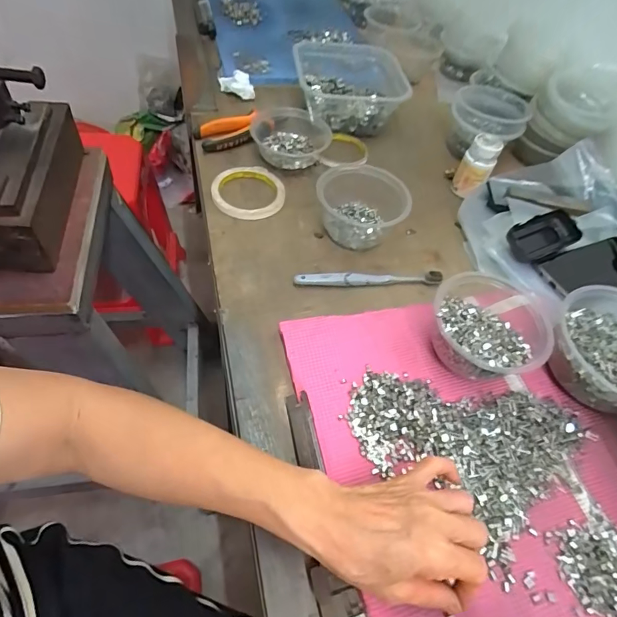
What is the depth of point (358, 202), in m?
0.52
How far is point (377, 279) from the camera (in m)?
0.50
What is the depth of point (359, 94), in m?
0.67
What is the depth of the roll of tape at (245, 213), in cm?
57.7
